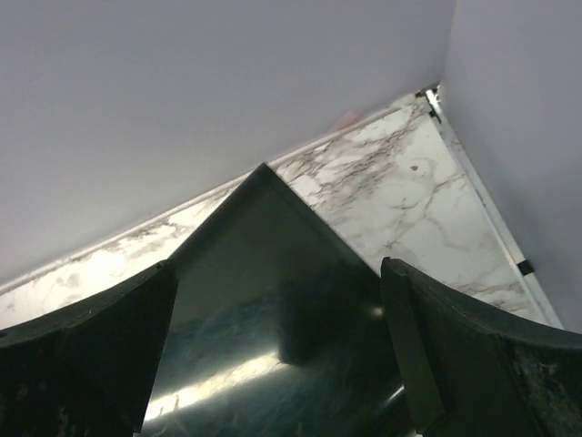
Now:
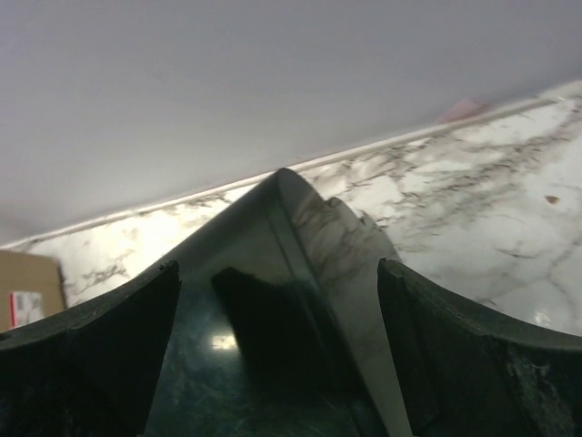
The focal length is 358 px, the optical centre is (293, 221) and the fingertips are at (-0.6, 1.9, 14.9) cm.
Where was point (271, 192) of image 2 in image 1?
[260, 182]
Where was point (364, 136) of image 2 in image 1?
[281, 148]
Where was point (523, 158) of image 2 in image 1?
[391, 146]
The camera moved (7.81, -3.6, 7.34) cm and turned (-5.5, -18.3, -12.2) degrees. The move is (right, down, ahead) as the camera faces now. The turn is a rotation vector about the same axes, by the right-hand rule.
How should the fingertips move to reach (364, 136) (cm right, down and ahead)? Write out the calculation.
Match in image 1: (281, 148)
Lens distortion: small
Without the rotation = (281, 148) rotated by (5.5, 18.3, 12.2) degrees = (420, 119)
Shift in x = 420 − 364 = 56 px
Pixels from centre = 420 − 293 = 127 px
Depth = (focal length × move right − pixels from centre × move ahead) ÷ shift = (358 × 7.81 − 127 × 7.34) ÷ 56 = (2795.98 − 932.18) ÷ 56 = 1863.8 ÷ 56 = 33.3 cm
Right of the camera = (x − centre x) × depth ÷ focal length = (364 − 293) × 33.3 ÷ 358 = 6.6 cm
Down from the camera = (y − centre y) × depth ÷ focal length = (136 − 221) × 33.3 ÷ 358 = -7.9 cm
Offset = (right, down, depth) − fingertips = (6.6, -7.9, 33.3) − (-0.6, 1.9, 14.9) = (7.2, -9.8, 18.4) cm
Between the fingers? no
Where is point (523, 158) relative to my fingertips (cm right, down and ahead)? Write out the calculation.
Match in image 1: (391, 146)
Lens distortion: small
Without the rotation = (391, 146) rotated by (5.5, 18.3, 12.2) degrees = (556, 134)
Shift in x = 556 − 523 = 33 px
Pixels from centre = 556 − 293 = 263 px
Depth = (focal length × move right − pixels from centre × move ahead) ÷ shift = (358 × 7.81 − 263 × 7.34) ÷ 33 = (2795.98 − 1930.42) ÷ 33 = 865.56 ÷ 33 = 26.2 cm
Right of the camera ≈ 17.1 cm
Down from the camera ≈ -4.7 cm
Offset = (right, down, depth) − fingertips = (17.1, -4.7, 26.2) − (-0.6, 1.9, 14.9) = (17.7, -6.6, 11.3) cm
Between the fingers? no
